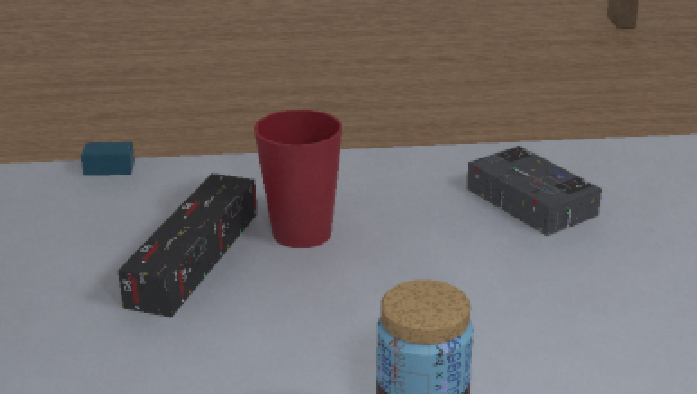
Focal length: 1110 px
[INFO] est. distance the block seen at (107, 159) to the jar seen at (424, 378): 57.5 cm
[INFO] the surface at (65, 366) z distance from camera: 89.3 cm
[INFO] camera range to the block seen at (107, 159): 118.4 cm
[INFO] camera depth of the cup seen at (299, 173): 100.6 cm
